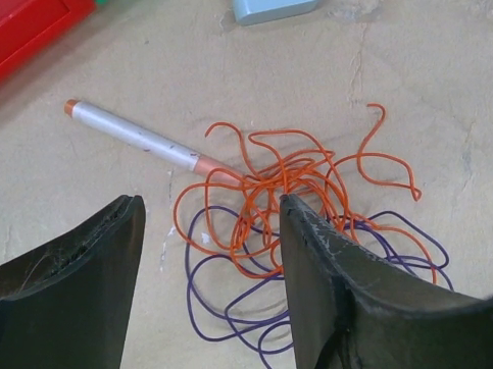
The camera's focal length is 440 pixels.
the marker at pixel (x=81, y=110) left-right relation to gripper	left
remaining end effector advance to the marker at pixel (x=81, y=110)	0.12 meters
